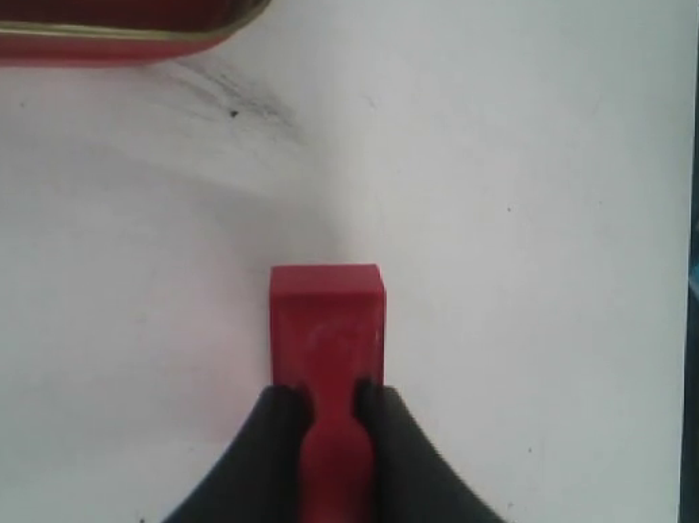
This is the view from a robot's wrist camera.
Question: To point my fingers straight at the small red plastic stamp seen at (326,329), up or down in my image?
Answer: up

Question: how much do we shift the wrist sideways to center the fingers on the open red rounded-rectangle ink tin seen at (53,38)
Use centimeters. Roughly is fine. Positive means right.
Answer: -4

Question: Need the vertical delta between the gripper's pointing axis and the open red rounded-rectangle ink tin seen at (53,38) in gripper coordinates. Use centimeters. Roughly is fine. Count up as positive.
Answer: +7

